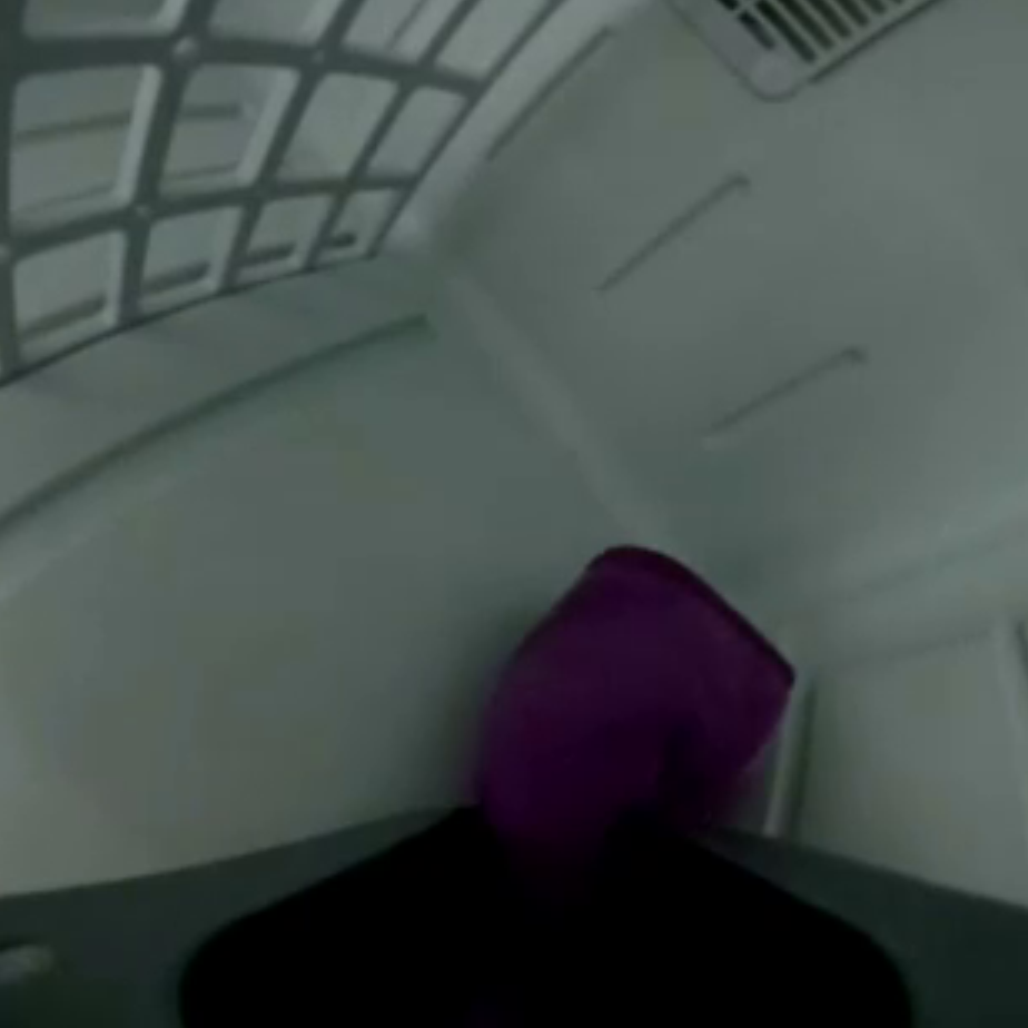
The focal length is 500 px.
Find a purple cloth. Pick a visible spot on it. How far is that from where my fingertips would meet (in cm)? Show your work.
Where the fingertips would meet: at (522, 789), depth ≈ 10.7 cm
Purple cloth: at (625, 689), depth ≈ 10.3 cm
Ahead = object depth - fingertip depth = 10.3 - 10.7 = -0.4 cm
Right of the fingertips ≈ 2.2 cm
Down from the fingertips ≈ -2.4 cm
Total distance = √(ahead² + right² + down²) = √((-0.4)² + 2.2² + (-2.4)²) = 3.3 cm
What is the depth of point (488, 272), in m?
0.164
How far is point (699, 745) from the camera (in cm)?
10.3
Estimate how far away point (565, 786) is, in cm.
10.0
